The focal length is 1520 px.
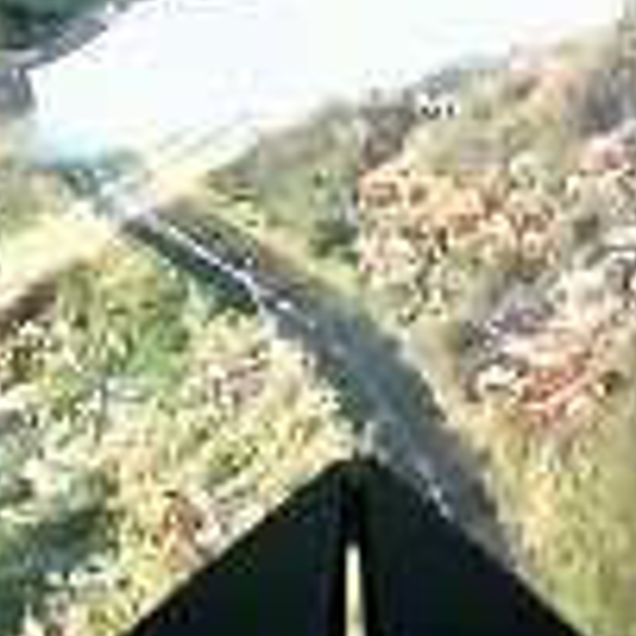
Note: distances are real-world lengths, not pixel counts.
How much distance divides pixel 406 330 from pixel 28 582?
0.490ft

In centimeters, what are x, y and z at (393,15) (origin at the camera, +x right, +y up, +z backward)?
(2.7, 10.8, -54.0)

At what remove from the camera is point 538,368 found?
0.517 m

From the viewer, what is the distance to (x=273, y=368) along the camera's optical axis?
50.5 cm

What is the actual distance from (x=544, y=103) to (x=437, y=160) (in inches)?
1.77

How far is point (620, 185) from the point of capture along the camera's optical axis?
0.535 m

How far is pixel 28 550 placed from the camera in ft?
1.584

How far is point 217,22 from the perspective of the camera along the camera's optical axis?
0.530m

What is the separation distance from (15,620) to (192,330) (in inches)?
4.29

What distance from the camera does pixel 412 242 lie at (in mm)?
520

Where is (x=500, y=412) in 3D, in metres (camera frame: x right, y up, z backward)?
(0.062, -0.032, -0.513)

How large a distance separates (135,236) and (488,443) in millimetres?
138

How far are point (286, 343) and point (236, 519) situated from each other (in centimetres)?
6.1

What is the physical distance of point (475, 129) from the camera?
531 millimetres

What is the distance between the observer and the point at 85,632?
48.1cm

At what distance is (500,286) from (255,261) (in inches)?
3.36

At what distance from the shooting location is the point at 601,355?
52.0cm

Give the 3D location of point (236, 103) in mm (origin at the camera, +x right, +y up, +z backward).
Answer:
(-28, 74, -524)
